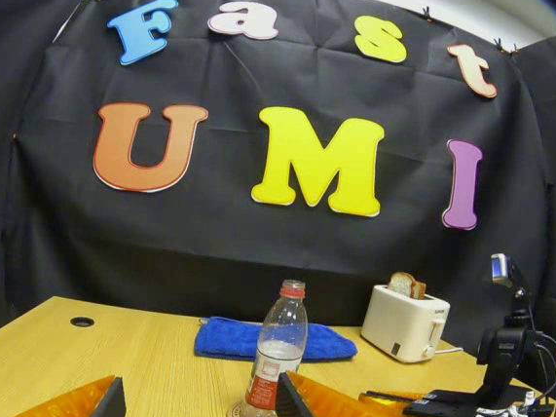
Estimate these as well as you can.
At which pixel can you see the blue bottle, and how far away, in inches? I don't see a blue bottle.
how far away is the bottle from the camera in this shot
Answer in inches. 11.7 in
